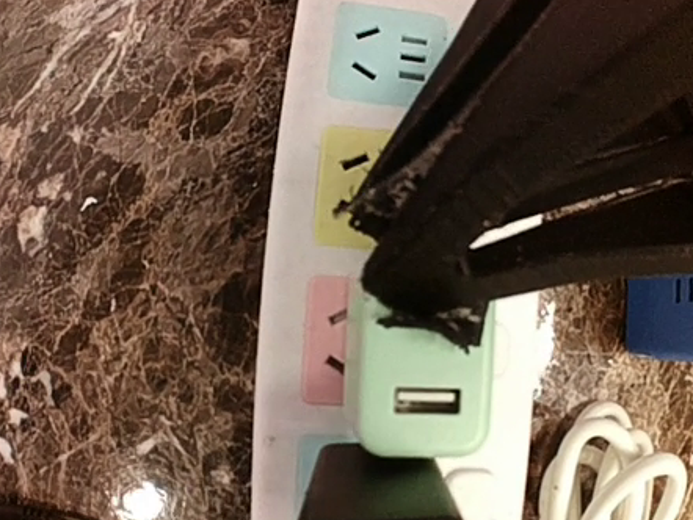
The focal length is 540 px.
How much distance separates the camera from the point at 157,367?
=> 16.2 centimetres
How far is it from the point at 395,301 over to the point at 184,130?
=> 11.5 centimetres
How far is the point at 320,295 from where the picture was taken?
=> 13.9 centimetres
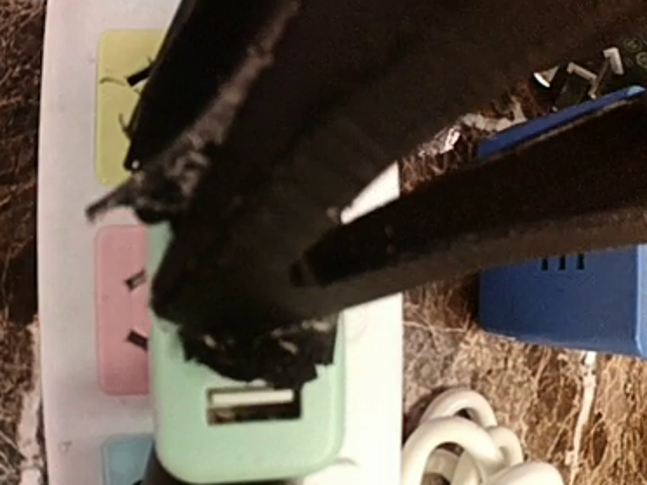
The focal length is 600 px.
How much distance separates the camera from the point at 550,261?
=> 14.2 centimetres
How far is it from the point at 388,395 over to the point at 550,261?
=> 5.3 centimetres
How far is the point at 491,364 from where the picture was taken?
=> 17.2 centimetres
